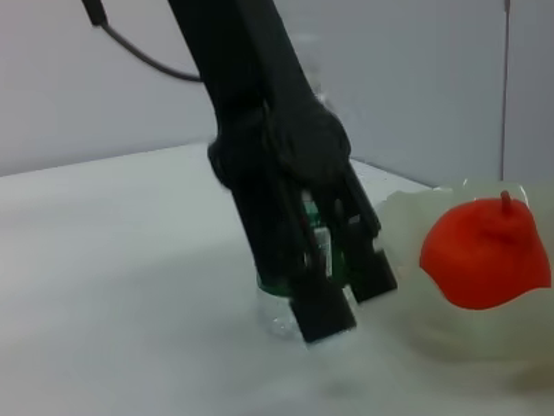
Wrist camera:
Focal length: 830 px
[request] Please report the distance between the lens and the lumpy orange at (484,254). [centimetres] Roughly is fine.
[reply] 50 centimetres
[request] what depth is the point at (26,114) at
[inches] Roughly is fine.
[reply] 36 inches
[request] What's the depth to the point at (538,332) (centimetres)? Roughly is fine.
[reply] 43 centimetres
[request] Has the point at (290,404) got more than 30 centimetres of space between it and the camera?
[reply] yes
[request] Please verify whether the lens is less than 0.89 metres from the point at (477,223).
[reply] yes
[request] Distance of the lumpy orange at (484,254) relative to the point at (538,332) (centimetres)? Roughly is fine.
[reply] 7 centimetres
